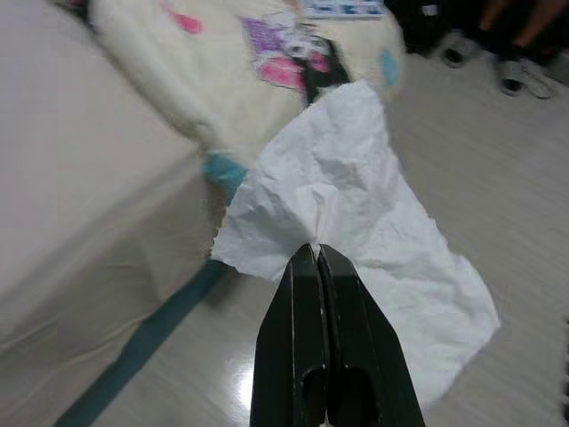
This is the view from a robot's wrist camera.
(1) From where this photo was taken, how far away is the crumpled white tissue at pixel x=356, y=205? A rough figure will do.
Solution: The crumpled white tissue at pixel x=356, y=205 sits about 13 cm away.
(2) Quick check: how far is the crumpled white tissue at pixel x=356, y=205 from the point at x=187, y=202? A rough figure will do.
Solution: Somewhere around 46 cm.
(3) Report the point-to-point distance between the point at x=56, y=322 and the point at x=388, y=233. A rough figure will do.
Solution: Straight line: 49 cm.
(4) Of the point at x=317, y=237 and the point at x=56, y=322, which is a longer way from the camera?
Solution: the point at x=56, y=322
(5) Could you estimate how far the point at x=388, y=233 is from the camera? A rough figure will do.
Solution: I'd estimate 14 cm.
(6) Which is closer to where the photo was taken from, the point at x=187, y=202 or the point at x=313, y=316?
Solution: The point at x=313, y=316, I think.
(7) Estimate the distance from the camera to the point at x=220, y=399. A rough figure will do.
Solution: The depth is 80 cm.
